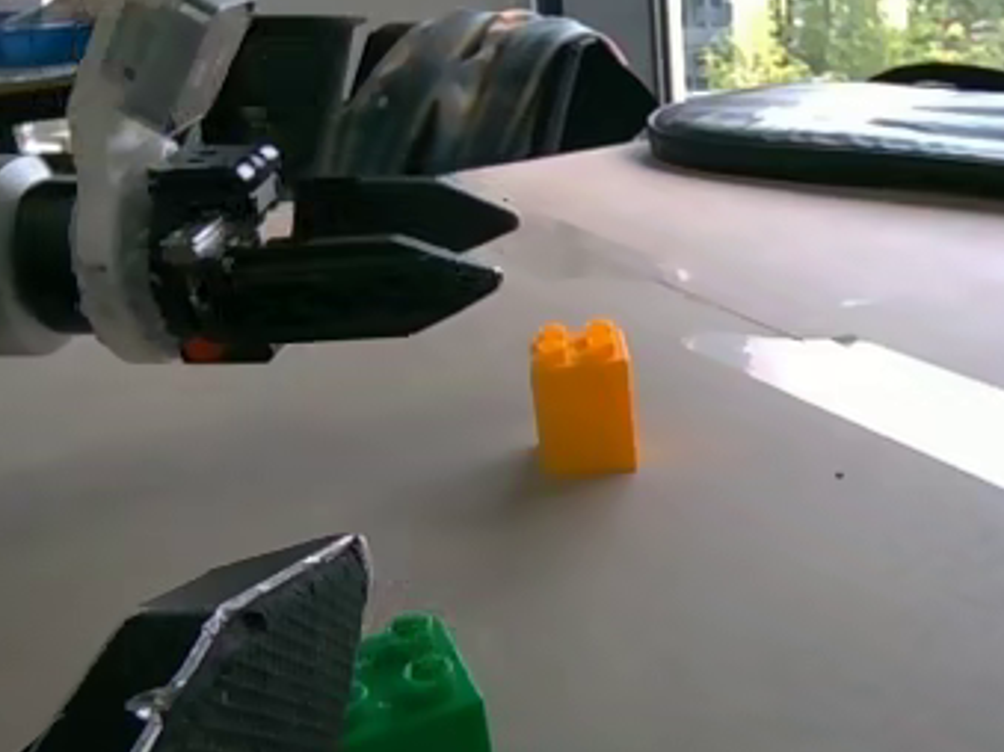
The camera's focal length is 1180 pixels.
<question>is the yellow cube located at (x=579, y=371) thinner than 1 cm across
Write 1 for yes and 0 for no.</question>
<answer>0</answer>
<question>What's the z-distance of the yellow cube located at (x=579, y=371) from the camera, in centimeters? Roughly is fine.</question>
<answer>35 cm</answer>
